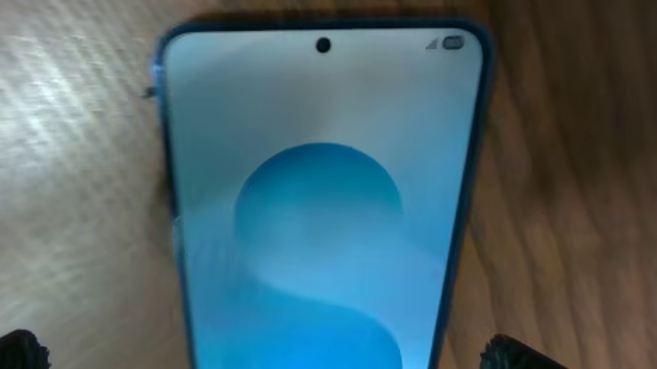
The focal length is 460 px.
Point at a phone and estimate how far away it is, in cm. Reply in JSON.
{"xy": [323, 112], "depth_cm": 10.9}
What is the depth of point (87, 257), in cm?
13.0
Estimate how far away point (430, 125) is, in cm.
10.9
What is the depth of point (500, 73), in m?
0.11
